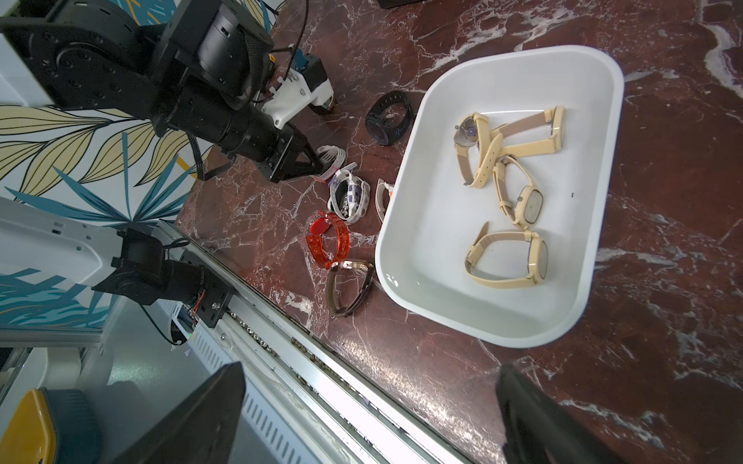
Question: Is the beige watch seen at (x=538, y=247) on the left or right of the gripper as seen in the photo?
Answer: right

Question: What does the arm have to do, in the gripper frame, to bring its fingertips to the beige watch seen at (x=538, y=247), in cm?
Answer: right 14.6 centimeters, down 2.5 centimeters, forward 13.1 centimeters

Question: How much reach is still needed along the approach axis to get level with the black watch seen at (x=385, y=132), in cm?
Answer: 30.1 centimeters

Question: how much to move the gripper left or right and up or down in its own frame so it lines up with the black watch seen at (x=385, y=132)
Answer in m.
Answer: right 0.025 meters, up 0.039 meters

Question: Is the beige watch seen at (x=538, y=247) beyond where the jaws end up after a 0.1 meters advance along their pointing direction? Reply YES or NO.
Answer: YES

